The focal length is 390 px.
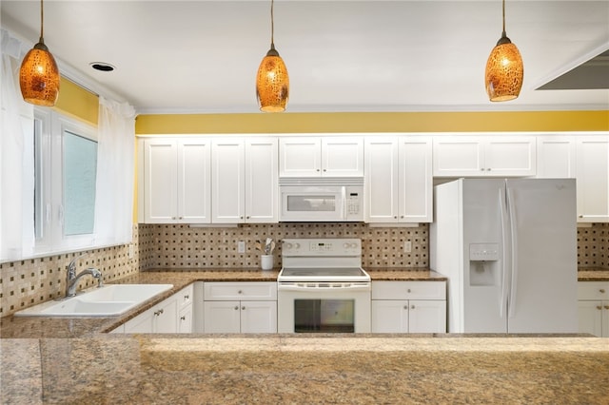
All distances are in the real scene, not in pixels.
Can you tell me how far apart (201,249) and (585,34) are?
348cm

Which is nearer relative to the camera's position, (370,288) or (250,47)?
(250,47)

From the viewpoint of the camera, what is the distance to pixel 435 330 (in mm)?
3336

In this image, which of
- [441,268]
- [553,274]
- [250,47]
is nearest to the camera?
[250,47]

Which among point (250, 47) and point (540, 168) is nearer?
point (250, 47)

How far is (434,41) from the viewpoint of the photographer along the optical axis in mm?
2221

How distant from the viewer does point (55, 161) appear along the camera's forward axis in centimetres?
253

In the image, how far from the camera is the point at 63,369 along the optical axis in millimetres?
813

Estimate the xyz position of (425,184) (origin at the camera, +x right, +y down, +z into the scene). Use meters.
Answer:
(1.13, -0.16, 3.63)

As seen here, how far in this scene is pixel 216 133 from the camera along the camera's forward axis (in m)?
3.63

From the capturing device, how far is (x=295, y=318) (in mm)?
3303

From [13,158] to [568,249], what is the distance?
3687mm

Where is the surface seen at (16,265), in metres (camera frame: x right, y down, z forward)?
(-1.59, 0.35, 2.16)

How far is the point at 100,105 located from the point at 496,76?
283 centimetres

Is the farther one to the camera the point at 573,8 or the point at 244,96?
the point at 244,96

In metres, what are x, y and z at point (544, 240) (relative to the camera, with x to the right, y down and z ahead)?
(1.83, 0.29, 2.97)

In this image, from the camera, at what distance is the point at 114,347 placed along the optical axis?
0.96m

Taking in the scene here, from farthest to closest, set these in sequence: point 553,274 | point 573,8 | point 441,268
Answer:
point 441,268
point 553,274
point 573,8

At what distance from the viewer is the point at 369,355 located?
906mm

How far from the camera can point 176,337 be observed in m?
1.09

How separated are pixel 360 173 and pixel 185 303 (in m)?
1.90

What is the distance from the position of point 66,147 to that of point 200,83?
1043 mm

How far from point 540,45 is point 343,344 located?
224 centimetres
